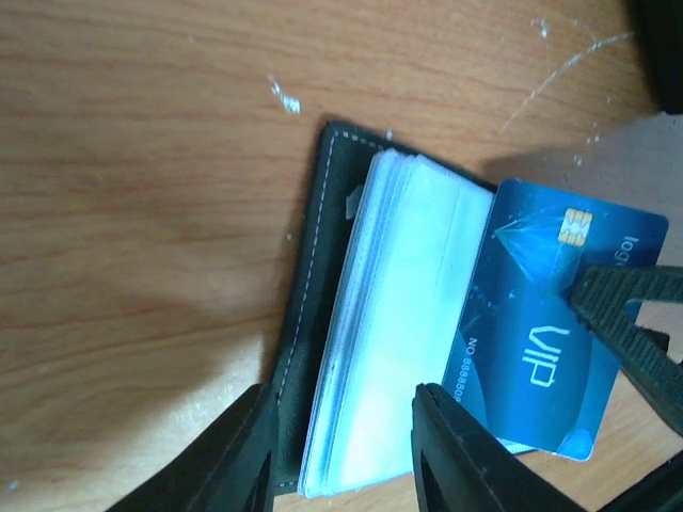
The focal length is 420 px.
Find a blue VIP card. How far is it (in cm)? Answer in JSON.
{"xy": [527, 370], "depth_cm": 13.5}
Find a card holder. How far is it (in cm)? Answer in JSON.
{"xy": [347, 146], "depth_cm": 11.2}
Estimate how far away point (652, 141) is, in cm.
20.4
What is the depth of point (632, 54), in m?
0.182
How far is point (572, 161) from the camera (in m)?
0.172
